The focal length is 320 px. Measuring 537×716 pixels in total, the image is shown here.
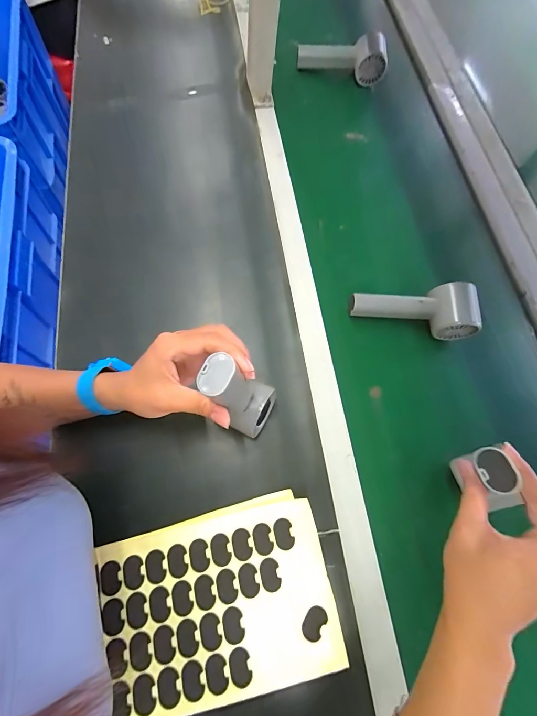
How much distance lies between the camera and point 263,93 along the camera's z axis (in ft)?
1.787

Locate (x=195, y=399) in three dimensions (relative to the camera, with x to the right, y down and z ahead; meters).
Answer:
(-0.060, 0.033, 0.265)

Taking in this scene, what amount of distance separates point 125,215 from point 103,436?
0.328 m

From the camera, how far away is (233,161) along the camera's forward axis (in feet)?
1.603

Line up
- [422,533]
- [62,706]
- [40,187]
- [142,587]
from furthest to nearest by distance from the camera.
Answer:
1. [40,187]
2. [422,533]
3. [142,587]
4. [62,706]

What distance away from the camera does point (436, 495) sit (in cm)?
39.4

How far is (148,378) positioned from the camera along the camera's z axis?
270mm

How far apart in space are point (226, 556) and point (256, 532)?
0.037 meters

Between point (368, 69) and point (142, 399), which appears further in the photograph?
point (368, 69)

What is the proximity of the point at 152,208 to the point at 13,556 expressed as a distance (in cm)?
45.8

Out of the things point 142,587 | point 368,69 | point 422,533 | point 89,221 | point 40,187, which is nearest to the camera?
point 142,587

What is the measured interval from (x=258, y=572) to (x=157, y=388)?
0.217 m

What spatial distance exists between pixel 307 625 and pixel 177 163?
2.059 feet

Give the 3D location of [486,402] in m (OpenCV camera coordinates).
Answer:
(0.281, 0.057, 0.426)

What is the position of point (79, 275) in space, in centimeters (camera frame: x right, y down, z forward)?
(-27.8, -12.2, 46.8)

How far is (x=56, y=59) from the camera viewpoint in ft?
2.981

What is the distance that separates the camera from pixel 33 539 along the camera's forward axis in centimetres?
22.0

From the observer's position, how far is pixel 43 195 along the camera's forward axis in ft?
2.261

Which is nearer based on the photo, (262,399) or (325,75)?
(262,399)

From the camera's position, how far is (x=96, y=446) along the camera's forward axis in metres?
0.410

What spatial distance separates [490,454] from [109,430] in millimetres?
407

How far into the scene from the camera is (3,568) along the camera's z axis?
0.643ft

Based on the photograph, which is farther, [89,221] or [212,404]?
[89,221]
